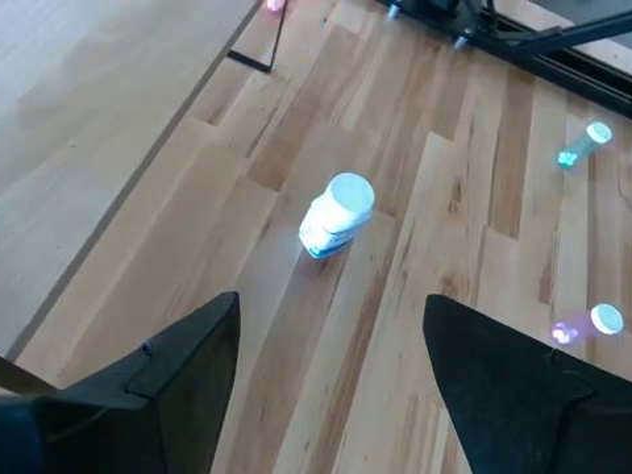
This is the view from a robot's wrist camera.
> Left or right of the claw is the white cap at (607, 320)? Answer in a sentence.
Relative to the end effector, the white cap at (607, 320) falls on the right.
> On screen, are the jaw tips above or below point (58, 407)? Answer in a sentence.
In the image, the jaw tips are above point (58, 407).
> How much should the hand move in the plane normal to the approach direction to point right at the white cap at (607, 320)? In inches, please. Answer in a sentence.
Aligning the claw with the white cap at (607, 320) in gripper coordinates takes 10 in right and 6 in down.
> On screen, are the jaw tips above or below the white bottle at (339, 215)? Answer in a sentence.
In the frame, the jaw tips are below the white bottle at (339, 215).
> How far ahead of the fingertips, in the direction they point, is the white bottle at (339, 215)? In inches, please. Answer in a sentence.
Moving straight along its axis, the tool tip reaches the level of the white bottle at (339, 215) after 9 in.
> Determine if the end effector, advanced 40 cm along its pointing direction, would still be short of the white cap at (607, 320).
no
